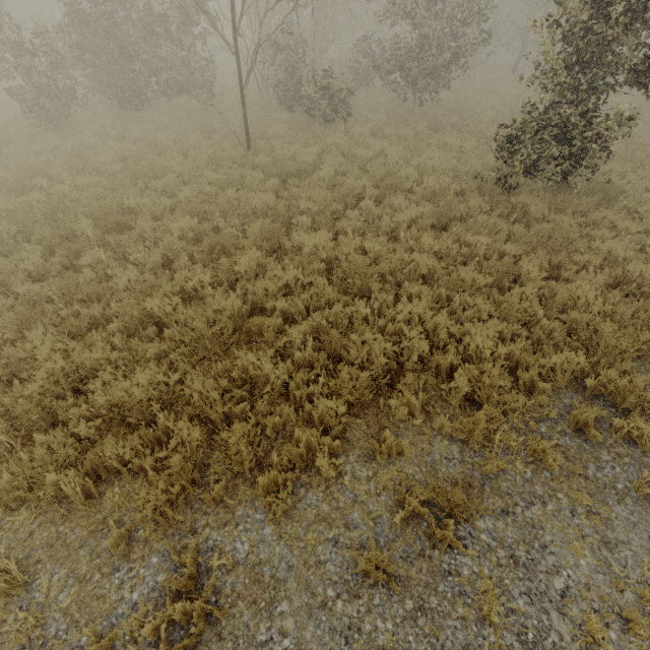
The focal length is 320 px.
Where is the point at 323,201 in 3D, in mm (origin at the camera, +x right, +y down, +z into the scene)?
(-36, -2938, 7738)

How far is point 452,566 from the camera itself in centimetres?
300

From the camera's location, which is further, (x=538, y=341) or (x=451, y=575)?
(x=538, y=341)

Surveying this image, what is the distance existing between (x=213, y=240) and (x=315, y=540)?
18.0 feet

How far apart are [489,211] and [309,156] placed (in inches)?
220

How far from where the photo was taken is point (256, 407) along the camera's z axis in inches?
171

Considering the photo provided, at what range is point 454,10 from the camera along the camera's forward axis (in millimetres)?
12344

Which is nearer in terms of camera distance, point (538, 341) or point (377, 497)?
point (377, 497)

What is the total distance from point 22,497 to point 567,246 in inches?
366

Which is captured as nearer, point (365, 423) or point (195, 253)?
point (365, 423)

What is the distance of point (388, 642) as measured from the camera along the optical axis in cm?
265

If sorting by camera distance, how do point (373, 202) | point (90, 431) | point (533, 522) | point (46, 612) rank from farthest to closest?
1. point (373, 202)
2. point (90, 431)
3. point (533, 522)
4. point (46, 612)

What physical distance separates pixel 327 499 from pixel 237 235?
5.85 meters

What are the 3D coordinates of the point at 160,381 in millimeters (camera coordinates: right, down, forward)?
(-2139, 735, 4238)

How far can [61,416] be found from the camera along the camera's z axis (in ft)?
13.6

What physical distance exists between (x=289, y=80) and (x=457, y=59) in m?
7.00

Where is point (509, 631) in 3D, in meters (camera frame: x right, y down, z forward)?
(1.52, 2.53, 2.69)

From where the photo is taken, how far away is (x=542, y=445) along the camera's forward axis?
11.7ft

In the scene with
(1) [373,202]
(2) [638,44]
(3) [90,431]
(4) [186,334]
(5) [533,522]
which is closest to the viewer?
(5) [533,522]

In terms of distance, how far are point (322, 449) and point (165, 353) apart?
307 cm

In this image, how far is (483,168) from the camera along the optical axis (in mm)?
9508

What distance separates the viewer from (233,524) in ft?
10.8

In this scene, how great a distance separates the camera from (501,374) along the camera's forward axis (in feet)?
14.9
